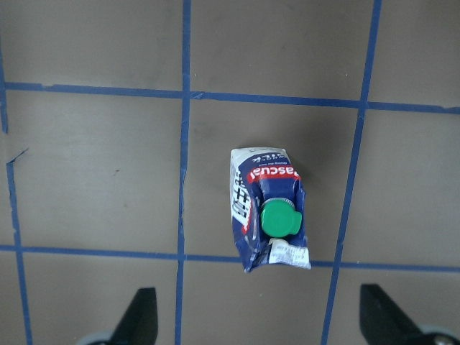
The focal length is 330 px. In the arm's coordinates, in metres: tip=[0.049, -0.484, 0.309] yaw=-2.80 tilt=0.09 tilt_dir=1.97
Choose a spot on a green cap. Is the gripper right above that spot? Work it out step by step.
Green cap: at (282, 221)
Where the gripper would land: (242, 191)
Offset right in the image ≈ 0.032 m
Offset up in the image ≈ -0.009 m
Image right, in the arm's axes = (cos(yaw), sin(yaw)) = (cos(-2.80), sin(-2.80)) = (-0.942, -0.335)
Image up, in the arm's axes = (-sin(yaw), cos(yaw)) = (0.335, -0.942)
Move = offset right × image right + offset up × image up = 0.032 × (-0.942, -0.335) + (-0.009) × (0.335, -0.942) = (-0.033, -0.002) m
New position = tip + move = (0.049, -0.484) + (-0.033, -0.002) = (0.016, -0.486) m
Distance to move = √((-0.033)² + (-0.002)²) = 0.033 m
Lined up (within 0.02 m)? 0.033 ≥ 0.02, so no
